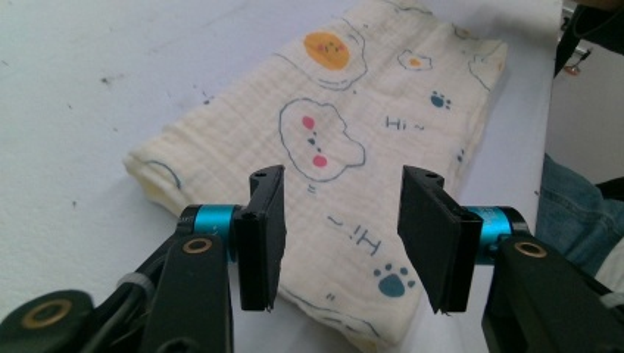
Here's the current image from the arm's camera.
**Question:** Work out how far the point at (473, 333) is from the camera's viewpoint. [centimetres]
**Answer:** 14.0 centimetres

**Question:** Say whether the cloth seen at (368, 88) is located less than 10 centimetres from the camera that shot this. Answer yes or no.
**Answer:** no

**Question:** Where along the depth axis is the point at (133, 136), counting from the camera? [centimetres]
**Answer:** 17.2 centimetres

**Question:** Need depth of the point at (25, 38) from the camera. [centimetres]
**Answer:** 20.4 centimetres

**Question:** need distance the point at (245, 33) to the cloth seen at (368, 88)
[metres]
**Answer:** 0.110 metres

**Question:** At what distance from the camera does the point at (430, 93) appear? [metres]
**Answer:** 0.236 metres

